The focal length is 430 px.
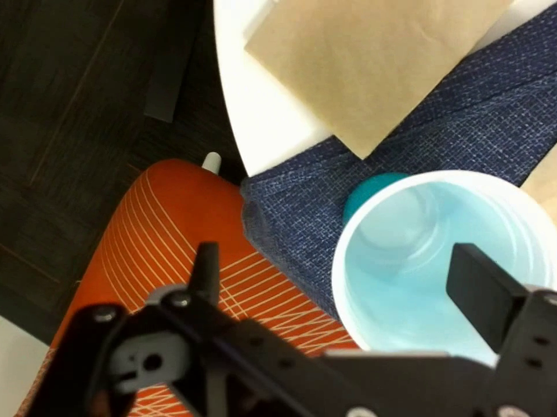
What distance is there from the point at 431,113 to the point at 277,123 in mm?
100

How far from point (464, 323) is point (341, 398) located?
8.03 inches

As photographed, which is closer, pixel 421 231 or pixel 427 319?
pixel 427 319

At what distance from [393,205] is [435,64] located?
0.094 m

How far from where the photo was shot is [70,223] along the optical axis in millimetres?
1108

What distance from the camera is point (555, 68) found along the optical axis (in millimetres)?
271

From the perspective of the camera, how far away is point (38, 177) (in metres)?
1.082

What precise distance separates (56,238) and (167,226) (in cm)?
65.9

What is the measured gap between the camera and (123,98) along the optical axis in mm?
1027

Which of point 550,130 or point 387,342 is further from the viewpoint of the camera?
point 550,130

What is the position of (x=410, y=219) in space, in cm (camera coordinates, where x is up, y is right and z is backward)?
(-0.7, 9.1, -30.2)

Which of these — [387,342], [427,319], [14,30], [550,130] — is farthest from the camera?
[14,30]

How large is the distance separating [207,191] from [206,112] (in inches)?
17.08

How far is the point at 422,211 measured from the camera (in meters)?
0.299

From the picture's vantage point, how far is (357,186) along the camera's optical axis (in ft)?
0.981

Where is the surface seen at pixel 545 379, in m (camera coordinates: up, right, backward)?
(-0.032, 0.049, -0.082)

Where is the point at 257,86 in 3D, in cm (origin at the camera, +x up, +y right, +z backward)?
(8.3, -1.5, -28.7)

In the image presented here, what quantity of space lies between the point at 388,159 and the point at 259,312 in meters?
0.389

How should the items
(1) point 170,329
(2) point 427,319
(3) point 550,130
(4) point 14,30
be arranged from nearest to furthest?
1. (1) point 170,329
2. (2) point 427,319
3. (3) point 550,130
4. (4) point 14,30

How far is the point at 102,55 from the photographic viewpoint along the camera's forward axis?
1005 mm

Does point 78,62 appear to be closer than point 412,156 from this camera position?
No

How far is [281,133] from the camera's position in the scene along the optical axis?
0.966ft

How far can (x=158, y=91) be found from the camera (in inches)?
38.81
